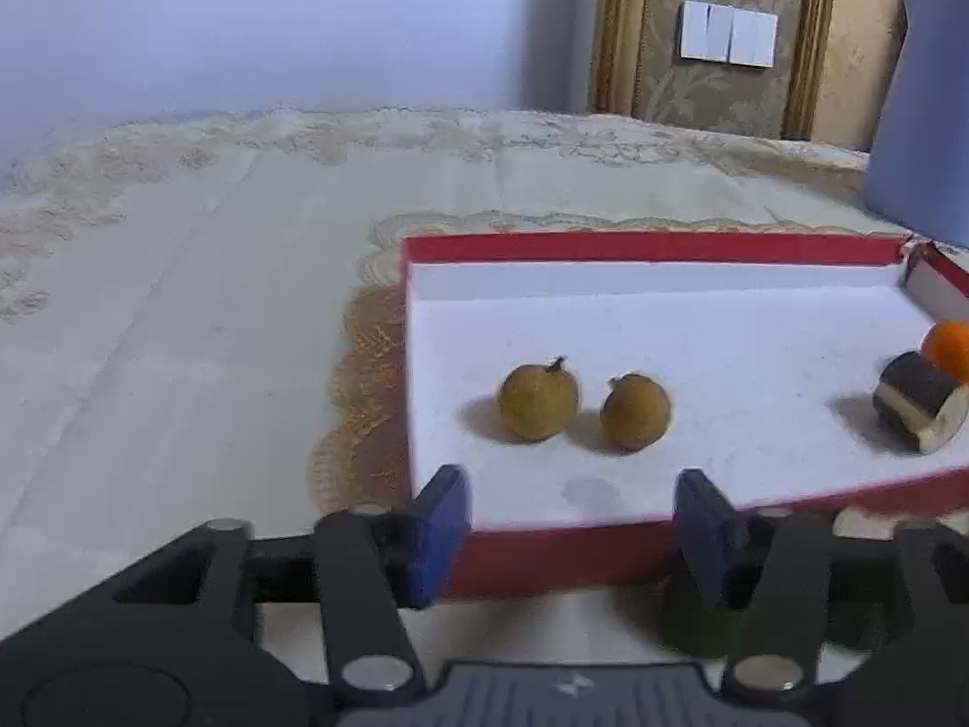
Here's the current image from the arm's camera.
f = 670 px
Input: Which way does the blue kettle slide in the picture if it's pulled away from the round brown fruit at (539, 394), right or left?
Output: right
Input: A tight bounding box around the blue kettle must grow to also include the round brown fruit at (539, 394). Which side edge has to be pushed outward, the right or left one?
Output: left
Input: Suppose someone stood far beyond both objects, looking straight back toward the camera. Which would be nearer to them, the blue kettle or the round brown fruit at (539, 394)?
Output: the blue kettle
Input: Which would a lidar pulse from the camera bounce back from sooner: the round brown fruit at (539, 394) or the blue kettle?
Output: the round brown fruit
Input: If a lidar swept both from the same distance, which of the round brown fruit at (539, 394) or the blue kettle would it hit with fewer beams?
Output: the round brown fruit
